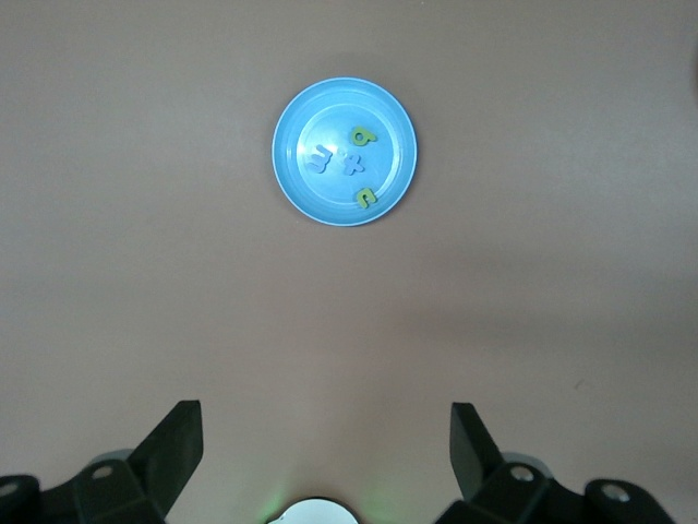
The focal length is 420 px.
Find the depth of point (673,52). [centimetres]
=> About 56 cm.
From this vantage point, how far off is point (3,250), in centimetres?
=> About 65 cm.
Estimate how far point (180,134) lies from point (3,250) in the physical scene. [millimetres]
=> About 341 mm.
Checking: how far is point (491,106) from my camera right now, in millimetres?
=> About 583 mm.
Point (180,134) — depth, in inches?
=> About 24 in.
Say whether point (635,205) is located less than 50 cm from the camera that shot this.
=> Nope.
